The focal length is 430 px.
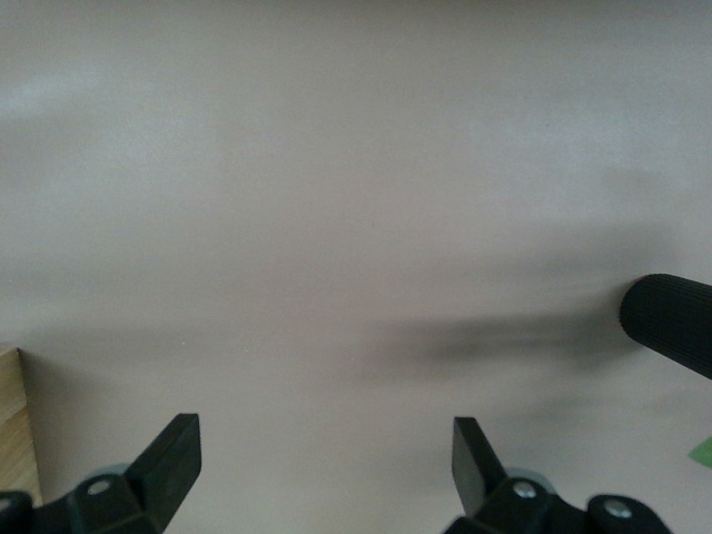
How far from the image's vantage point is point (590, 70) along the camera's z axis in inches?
19.70

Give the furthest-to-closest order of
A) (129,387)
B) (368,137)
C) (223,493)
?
(223,493)
(129,387)
(368,137)

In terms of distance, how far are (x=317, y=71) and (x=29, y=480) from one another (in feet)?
1.98

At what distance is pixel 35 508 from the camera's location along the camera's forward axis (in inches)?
4.16

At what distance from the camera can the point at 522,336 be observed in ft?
1.82

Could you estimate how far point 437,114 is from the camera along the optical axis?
0.50 meters

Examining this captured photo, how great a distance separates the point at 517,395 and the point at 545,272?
0.554ft

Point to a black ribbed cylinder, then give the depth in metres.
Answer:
(668, 323), 0.482 metres

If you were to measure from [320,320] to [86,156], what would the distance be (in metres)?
0.33

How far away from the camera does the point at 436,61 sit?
48.6 centimetres

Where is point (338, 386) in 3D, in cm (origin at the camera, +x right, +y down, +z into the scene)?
(-2.6, 15.1, 55.1)

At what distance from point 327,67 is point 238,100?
106 mm

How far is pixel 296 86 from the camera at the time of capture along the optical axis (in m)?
0.48

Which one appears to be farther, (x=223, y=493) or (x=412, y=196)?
(x=223, y=493)

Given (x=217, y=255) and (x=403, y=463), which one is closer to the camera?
(x=217, y=255)

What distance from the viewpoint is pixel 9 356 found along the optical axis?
0.50 meters

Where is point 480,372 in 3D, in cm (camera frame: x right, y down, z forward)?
(15.8, 13.5, 56.1)

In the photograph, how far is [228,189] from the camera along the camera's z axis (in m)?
0.50
